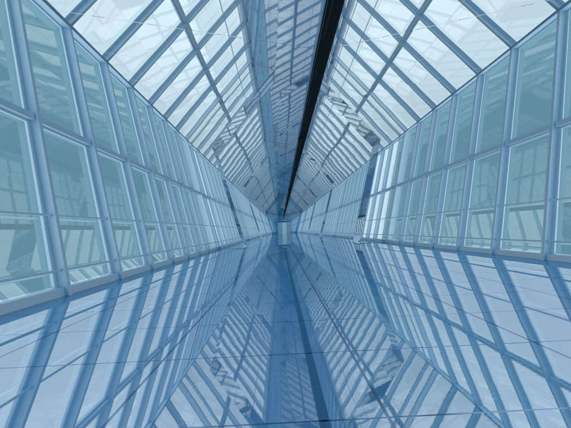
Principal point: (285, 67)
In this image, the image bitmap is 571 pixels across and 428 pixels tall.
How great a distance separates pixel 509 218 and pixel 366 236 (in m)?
14.3

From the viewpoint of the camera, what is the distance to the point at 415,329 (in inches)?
119

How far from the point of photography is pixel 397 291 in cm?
477

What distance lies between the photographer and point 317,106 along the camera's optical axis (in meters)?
12.0

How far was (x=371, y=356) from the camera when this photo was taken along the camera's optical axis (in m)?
2.43

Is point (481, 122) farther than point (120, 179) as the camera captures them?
Yes

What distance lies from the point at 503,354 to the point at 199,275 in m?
6.19

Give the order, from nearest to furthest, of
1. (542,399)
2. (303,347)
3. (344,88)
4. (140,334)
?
(542,399) → (303,347) → (140,334) → (344,88)

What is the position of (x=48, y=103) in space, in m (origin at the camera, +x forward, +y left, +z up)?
(32.97, 16.53, -2.54)

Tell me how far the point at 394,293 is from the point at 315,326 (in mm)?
1716

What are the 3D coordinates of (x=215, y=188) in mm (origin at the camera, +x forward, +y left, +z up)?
(20144, 2986, -5195)

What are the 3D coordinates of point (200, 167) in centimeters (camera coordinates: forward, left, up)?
(2042, 368, -435)

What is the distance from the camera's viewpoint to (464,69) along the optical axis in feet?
39.4

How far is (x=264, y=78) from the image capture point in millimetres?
10190

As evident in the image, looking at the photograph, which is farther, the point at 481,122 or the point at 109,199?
the point at 481,122

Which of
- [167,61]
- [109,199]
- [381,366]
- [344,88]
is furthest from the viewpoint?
[109,199]

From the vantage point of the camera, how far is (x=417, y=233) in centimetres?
1539

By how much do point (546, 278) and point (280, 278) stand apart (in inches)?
129

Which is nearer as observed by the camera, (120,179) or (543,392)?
(543,392)

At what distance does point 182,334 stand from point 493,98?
35.5 meters

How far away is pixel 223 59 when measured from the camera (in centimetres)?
946

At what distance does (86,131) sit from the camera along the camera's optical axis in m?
8.31

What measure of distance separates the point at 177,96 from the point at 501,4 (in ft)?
28.0
